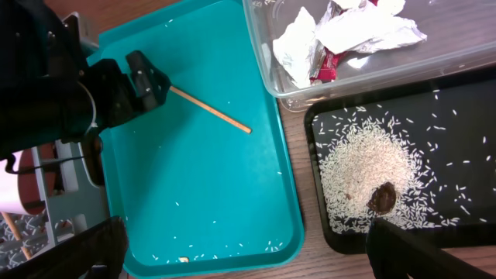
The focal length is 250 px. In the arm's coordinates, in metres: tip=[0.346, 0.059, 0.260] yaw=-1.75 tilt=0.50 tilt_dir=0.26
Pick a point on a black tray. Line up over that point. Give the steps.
Black tray: at (401, 99)
Spot straight below the gripper: (289, 169)
Error right in the picture ≈ 0.140 m
Error up in the picture ≈ 0.090 m
Picture right, in the arm's axes = (cos(yaw), sin(yaw)) = (cos(-1.75), sin(-1.75)) = (-0.178, -0.984)
Picture up, in the arm's axes = (-sin(yaw), cos(yaw)) = (0.984, -0.178)
Move = error right × picture right + error up × picture up = 0.140 × (-0.178, -0.984) + 0.090 × (0.984, -0.178) = (0.064, -0.154) m
Target = tip + move = (0.346, 0.059) + (0.064, -0.154) = (0.410, -0.095) m
Distance to move = √(0.064² + (-0.154)²) = 0.167 m
Lined up already (within 0.02 m)? 0.167 ≥ 0.02, so no
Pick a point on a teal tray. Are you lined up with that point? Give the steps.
Teal tray: at (181, 159)
Spot straight below the gripper: (289, 169)
Error right in the picture ≈ -0.169 m
Error up in the picture ≈ 0.009 m
Picture right, in the arm's axes = (cos(yaw), sin(yaw)) = (cos(-1.75), sin(-1.75)) = (-0.178, -0.984)
Picture up, in the arm's axes = (-sin(yaw), cos(yaw)) = (0.984, -0.178)
Move = error right × picture right + error up × picture up = -0.169 × (-0.178, -0.984) + 0.009 × (0.984, -0.178) = (0.039, 0.165) m
Target = tip + move = (0.346, 0.059) + (0.039, 0.165) = (0.385, 0.224) m
Distance to move = √(0.039² + 0.165²) = 0.170 m
Lined up (within 0.02 m)? 0.170 ≥ 0.02, so no
